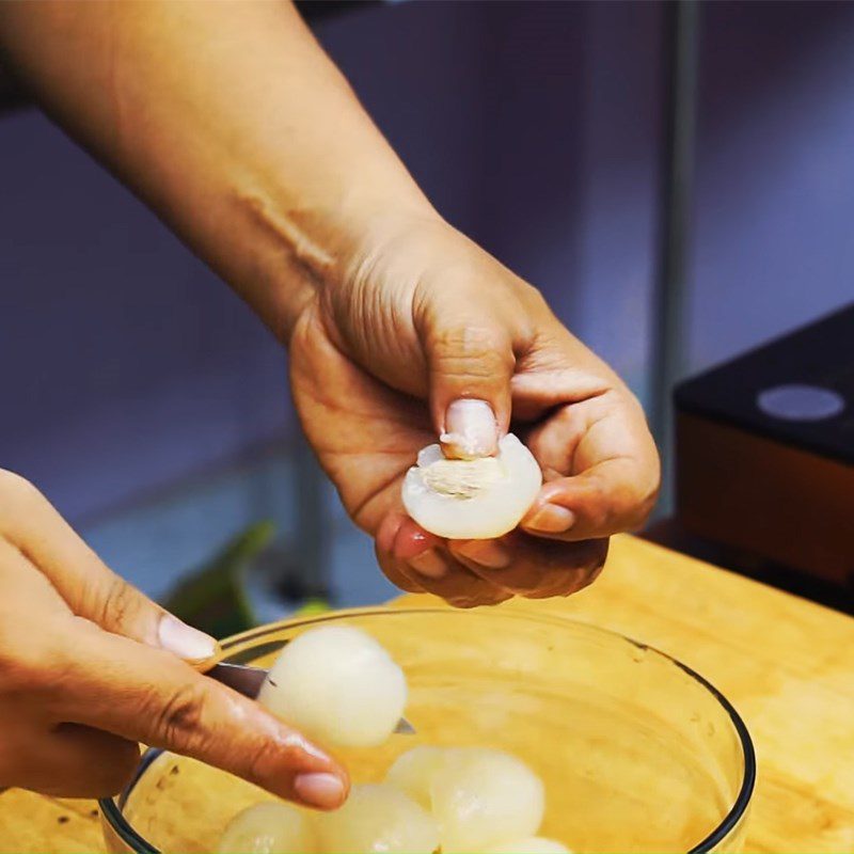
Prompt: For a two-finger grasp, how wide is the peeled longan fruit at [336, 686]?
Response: 3.1 cm

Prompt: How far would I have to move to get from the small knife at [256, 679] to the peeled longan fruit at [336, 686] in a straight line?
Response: 1.9 cm

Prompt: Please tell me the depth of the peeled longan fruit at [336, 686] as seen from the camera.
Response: 53.6 cm

